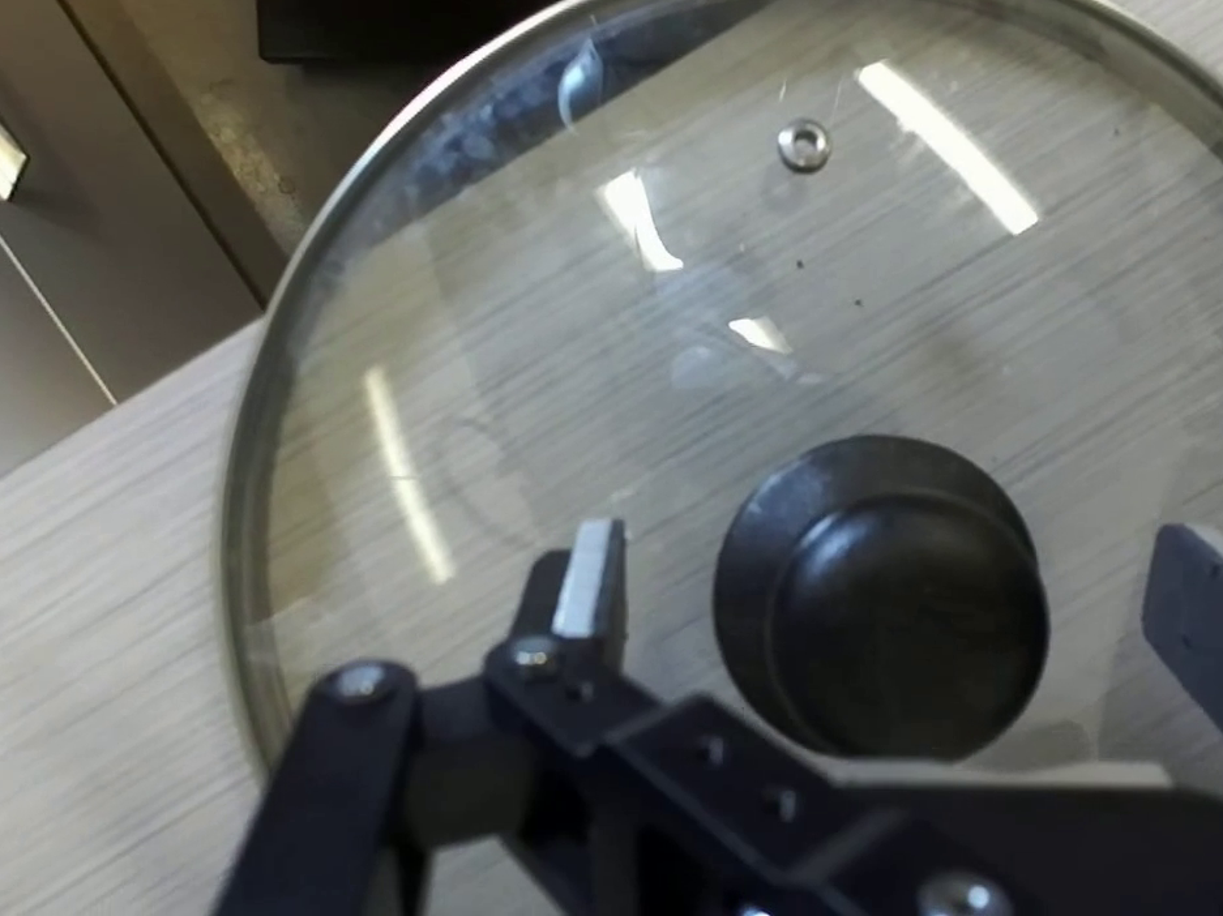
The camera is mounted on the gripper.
Which way should the camera pan to bring the black knob to the centre of the view, right or left?

Right

Which side edge of the image, left or right, would the black knob reach if pushed sideways along the longest route out?

Left

